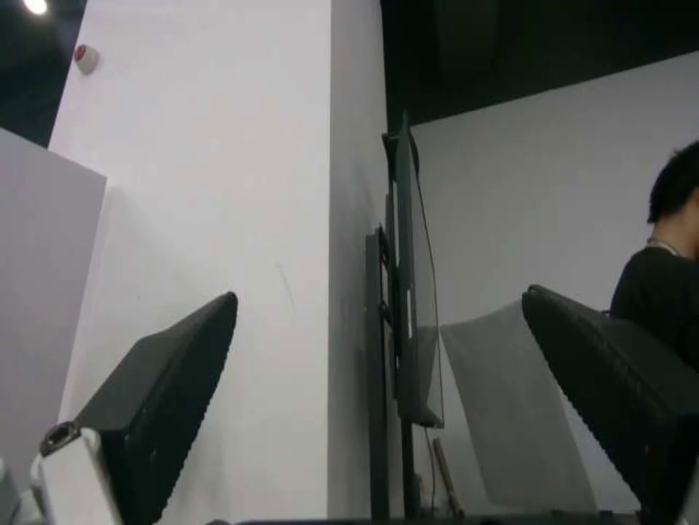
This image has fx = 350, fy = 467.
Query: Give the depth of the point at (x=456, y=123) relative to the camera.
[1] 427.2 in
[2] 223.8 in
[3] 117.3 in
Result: 3
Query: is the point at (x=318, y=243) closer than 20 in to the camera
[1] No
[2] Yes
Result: 1
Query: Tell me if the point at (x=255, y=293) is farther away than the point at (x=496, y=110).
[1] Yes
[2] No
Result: 2
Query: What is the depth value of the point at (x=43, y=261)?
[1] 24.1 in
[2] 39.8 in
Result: 2
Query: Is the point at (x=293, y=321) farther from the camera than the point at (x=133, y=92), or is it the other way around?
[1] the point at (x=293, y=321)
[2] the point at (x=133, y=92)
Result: 2
